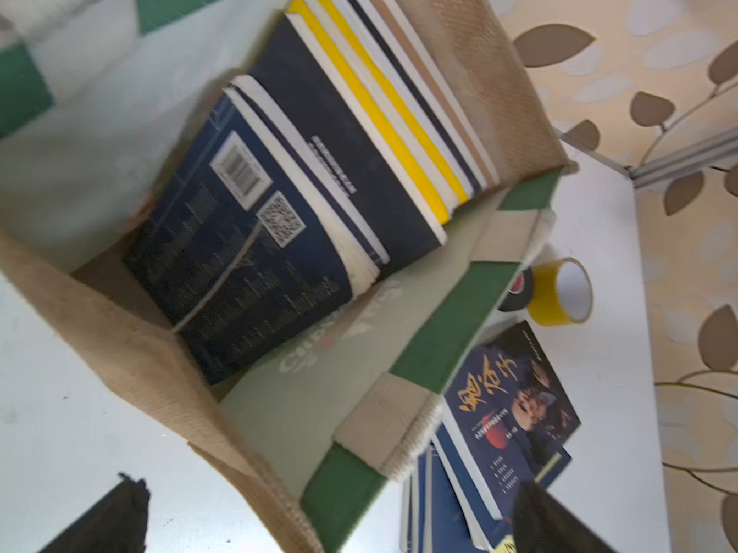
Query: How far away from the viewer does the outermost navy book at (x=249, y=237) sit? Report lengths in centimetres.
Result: 22.6 cm
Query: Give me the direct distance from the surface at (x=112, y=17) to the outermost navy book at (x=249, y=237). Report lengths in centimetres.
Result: 12.6 cm
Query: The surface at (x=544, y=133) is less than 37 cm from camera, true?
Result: yes
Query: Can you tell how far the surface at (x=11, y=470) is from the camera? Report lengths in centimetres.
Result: 23.2 cm
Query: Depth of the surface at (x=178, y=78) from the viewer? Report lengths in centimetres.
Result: 16.3 cm
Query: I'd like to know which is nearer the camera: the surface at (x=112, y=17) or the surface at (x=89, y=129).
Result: the surface at (x=112, y=17)
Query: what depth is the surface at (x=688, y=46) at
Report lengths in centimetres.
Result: 58.0 cm
